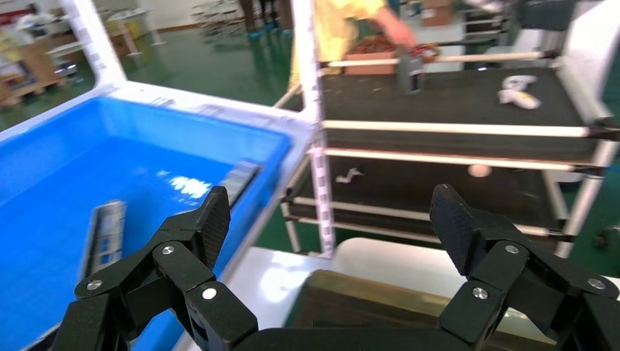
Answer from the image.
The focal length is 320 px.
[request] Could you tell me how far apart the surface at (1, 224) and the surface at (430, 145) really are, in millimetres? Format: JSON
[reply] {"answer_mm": 1055}
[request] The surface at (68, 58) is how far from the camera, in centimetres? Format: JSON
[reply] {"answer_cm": 453.9}
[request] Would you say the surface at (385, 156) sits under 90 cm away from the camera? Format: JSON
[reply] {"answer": false}
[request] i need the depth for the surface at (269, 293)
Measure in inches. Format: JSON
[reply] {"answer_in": 30.4}
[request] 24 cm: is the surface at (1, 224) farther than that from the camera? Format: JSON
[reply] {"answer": true}
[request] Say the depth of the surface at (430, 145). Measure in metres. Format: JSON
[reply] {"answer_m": 1.073}
